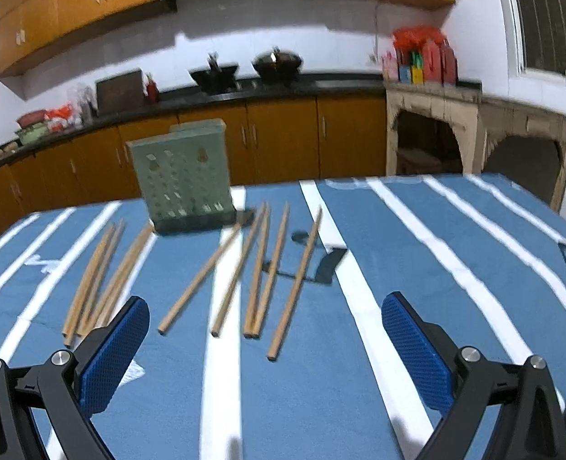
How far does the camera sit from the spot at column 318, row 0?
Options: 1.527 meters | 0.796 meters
1.527 meters

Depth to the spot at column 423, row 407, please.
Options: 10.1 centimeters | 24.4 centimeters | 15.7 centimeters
15.7 centimeters

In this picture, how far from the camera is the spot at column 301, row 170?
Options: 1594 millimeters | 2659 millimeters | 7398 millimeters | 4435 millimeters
1594 millimeters

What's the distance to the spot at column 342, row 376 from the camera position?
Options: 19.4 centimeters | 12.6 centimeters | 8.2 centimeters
19.4 centimeters

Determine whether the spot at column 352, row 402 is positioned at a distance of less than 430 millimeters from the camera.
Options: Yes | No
Yes

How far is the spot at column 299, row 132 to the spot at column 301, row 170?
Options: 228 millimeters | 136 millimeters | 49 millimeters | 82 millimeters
228 millimeters

